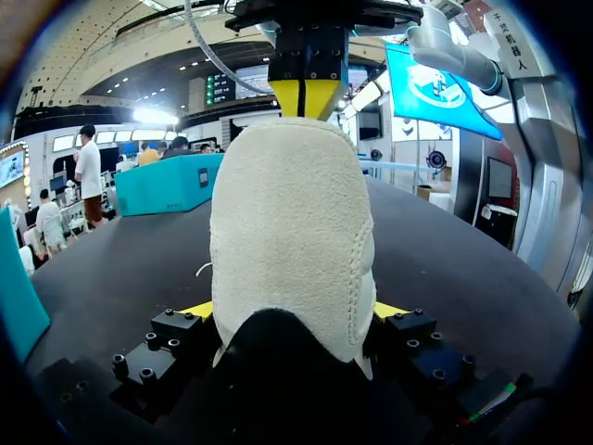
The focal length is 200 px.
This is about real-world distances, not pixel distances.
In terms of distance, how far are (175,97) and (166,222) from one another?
7.160 metres

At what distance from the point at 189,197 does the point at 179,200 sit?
0.028 meters

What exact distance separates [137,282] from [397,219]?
0.420m

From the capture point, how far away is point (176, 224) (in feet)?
1.144

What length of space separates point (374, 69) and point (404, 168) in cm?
455.8

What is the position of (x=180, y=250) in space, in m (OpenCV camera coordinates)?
(-0.161, 0.033, 0.242)

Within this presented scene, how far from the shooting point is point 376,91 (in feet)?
13.701

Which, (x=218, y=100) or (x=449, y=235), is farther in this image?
(x=218, y=100)

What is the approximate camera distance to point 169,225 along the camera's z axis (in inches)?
13.64

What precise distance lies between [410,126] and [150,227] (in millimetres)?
4694

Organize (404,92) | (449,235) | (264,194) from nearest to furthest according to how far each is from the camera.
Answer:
(264,194) < (449,235) < (404,92)

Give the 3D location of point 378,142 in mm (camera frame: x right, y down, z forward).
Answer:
(2334, -2368, 4741)

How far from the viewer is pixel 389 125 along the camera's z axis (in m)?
4.133

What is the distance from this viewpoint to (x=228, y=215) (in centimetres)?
6.0

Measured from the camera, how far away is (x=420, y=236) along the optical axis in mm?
259

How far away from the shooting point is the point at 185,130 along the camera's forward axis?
543.9 centimetres

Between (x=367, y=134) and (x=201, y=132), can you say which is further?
(x=201, y=132)

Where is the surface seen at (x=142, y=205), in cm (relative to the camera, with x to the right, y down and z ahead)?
(-43.4, -6.3, 43.2)

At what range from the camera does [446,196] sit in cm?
152.7

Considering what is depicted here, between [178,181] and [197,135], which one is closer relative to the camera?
[178,181]

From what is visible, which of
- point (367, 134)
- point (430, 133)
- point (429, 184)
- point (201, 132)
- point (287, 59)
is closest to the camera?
point (287, 59)

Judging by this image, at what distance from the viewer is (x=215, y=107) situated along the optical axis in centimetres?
508.2

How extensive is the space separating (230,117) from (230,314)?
6900 millimetres
